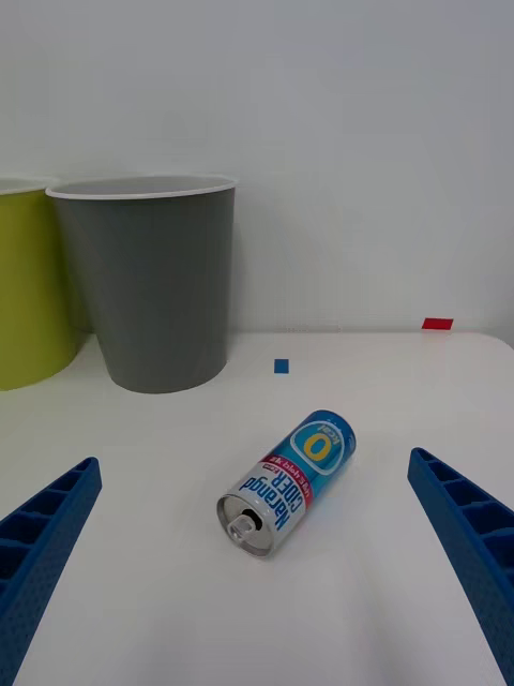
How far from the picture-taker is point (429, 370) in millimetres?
544

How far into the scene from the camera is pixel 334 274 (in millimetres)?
617

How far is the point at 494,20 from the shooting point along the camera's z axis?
0.467 metres

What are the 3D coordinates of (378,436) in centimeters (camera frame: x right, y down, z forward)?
(12.8, 9.2, 42.8)

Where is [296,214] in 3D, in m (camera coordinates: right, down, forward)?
(0.060, -0.180, 0.579)

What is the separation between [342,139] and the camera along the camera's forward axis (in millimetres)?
531

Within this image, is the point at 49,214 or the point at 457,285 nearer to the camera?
the point at 49,214

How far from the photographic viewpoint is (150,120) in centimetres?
52.8

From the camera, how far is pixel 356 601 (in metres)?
0.277

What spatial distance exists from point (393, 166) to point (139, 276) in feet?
1.175

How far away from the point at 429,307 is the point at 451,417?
23.2cm

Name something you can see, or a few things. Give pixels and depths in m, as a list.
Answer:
- can (286, 483): 0.308 m

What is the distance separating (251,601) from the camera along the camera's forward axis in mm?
278

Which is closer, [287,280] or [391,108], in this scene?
[391,108]

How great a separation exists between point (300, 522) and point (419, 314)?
1.374ft

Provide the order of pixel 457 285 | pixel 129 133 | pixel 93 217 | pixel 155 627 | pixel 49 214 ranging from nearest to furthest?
1. pixel 155 627
2. pixel 93 217
3. pixel 49 214
4. pixel 129 133
5. pixel 457 285

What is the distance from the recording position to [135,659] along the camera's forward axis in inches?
9.75

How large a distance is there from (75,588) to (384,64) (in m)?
0.606
